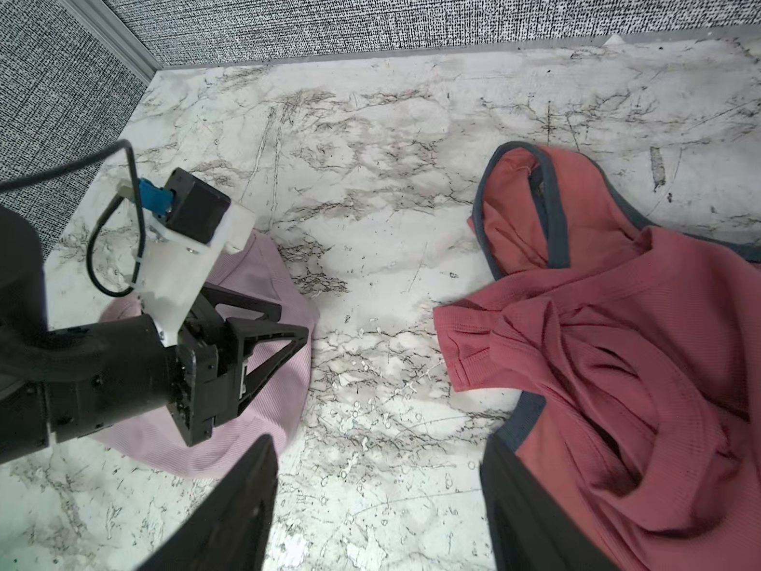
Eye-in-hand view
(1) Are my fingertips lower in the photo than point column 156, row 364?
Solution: yes
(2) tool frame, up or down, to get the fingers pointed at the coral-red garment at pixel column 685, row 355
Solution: down
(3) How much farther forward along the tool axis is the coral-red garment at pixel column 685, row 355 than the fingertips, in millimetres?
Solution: about 87 mm
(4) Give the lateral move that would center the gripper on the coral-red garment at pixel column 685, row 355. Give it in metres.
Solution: right: 0.184 m
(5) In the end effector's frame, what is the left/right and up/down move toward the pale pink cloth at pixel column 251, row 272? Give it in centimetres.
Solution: left: 14.4 cm, then down: 8.1 cm
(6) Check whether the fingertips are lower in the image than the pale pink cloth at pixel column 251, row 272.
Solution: yes
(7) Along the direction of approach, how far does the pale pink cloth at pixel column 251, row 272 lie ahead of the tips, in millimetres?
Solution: about 268 mm
